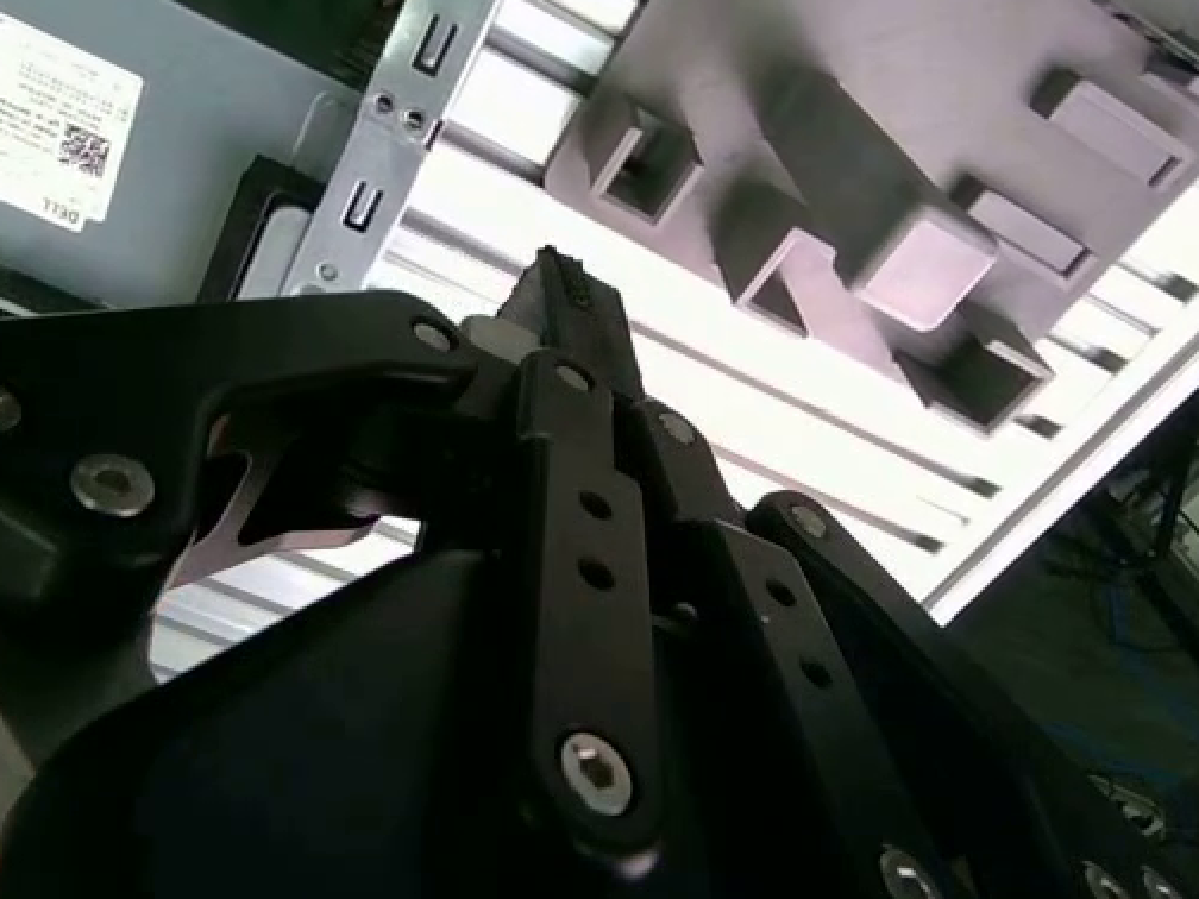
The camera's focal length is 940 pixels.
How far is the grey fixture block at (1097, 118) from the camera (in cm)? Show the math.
Actual span ≈ 6.2 cm
Edge pixels: (1045, 84), (1180, 174)
Apparent span = √((1180 − 1045)² + (174 − 84)²) = 162 px
Depth = focal length × actual span ÷ apparent span = 940 × 6.2 ÷ 162 = 36.0 cm
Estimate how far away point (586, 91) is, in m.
0.356
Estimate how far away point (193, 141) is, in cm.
20.8
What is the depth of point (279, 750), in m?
0.064
